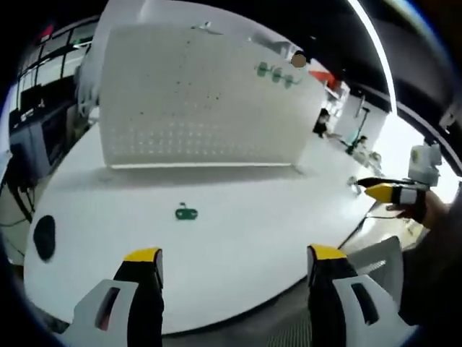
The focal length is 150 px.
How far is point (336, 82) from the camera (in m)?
3.156
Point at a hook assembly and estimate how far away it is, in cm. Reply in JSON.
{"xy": [186, 214], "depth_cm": 27.8}
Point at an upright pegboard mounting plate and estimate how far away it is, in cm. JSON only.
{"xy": [195, 102], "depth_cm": 33.0}
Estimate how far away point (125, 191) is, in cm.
28.7
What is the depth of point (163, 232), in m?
0.244
